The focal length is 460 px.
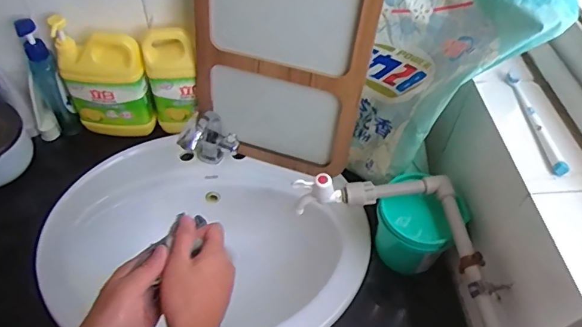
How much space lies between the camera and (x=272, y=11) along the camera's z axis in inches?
27.95

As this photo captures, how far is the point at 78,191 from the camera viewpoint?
2.767 ft

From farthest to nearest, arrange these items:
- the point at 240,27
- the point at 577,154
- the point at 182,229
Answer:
1. the point at 240,27
2. the point at 577,154
3. the point at 182,229

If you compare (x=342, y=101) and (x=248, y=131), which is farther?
(x=248, y=131)

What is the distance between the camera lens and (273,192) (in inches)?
34.97

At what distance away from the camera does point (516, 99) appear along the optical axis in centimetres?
64.7

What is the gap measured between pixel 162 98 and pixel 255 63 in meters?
0.216

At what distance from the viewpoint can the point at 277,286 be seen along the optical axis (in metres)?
0.896

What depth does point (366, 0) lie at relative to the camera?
0.643 m

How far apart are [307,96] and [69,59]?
1.454 ft

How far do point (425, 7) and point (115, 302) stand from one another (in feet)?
1.922

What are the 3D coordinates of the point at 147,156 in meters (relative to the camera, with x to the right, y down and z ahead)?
(-0.286, -0.014, 0.912)

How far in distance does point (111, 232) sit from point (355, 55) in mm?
535

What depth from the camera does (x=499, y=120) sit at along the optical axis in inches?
24.81

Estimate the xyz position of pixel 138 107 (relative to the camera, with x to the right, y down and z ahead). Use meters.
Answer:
(-0.297, -0.109, 0.893)

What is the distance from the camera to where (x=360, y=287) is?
0.754 m

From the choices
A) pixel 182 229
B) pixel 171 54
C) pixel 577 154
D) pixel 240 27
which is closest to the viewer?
pixel 182 229

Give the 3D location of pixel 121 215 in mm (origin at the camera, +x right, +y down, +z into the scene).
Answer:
(-315, 96, 850)

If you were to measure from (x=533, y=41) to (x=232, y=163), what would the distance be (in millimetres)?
548

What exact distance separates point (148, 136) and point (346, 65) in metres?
0.446

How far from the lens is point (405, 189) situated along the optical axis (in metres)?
0.709

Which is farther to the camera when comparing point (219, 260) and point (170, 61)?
point (170, 61)

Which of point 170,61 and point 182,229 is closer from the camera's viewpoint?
point 182,229
